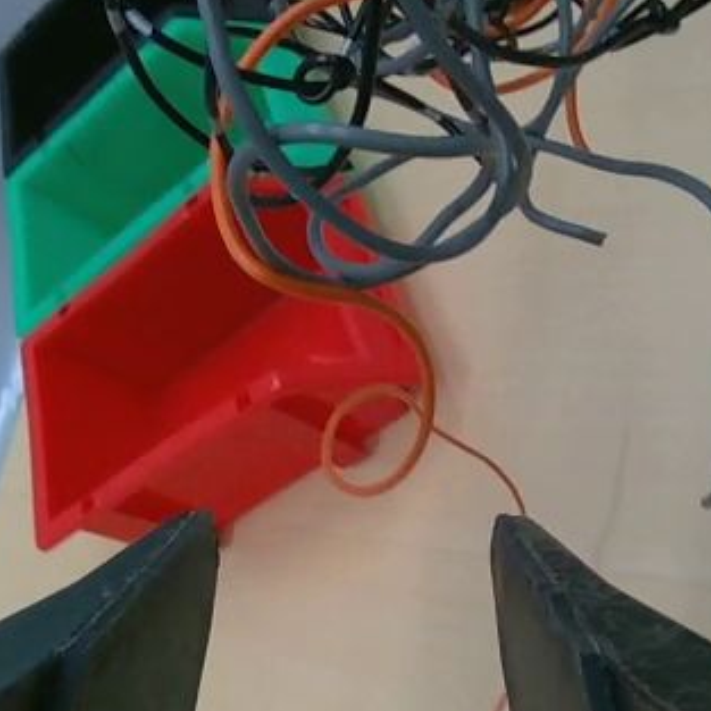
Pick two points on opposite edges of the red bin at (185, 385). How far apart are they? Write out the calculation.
True size ≈ 13.3 cm
Opposite edges: (91, 285), (267, 496)
Size in pixels = √((267 − 91)² + (496 − 285)²) = 275 px
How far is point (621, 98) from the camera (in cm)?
38.0
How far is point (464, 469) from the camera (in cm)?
36.9
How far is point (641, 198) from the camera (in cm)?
36.1
